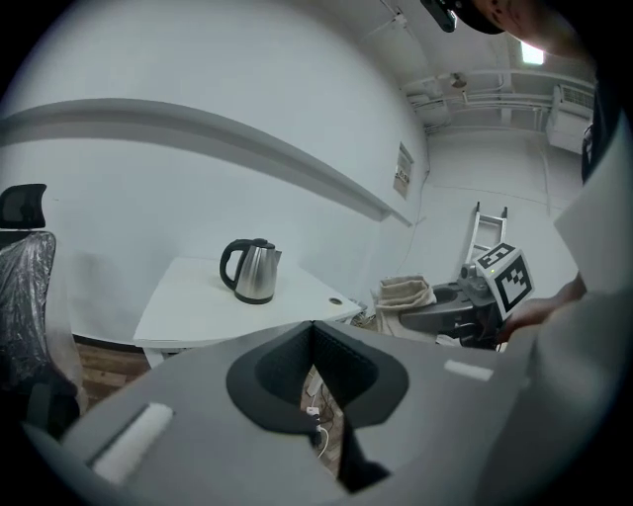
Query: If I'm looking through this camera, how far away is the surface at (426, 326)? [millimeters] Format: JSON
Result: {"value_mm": 156}
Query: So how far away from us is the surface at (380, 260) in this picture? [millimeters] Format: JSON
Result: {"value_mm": 1712}
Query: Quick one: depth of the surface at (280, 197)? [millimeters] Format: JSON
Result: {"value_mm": 872}
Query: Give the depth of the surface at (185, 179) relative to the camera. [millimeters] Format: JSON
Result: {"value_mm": 554}
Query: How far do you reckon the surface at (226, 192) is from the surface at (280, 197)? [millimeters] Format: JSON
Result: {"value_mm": 316}
